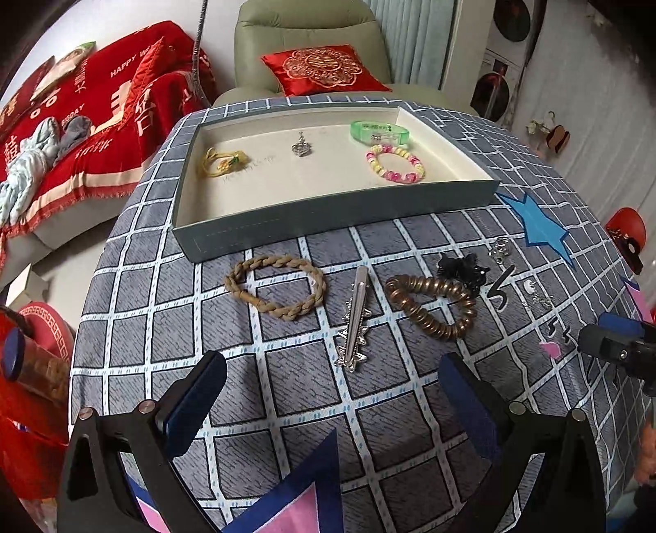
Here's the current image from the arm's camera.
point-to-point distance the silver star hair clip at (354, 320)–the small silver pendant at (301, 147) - 20.1 centimeters.
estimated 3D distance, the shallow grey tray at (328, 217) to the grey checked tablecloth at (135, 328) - 15.8 centimeters.
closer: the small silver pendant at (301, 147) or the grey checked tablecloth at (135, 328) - The grey checked tablecloth.
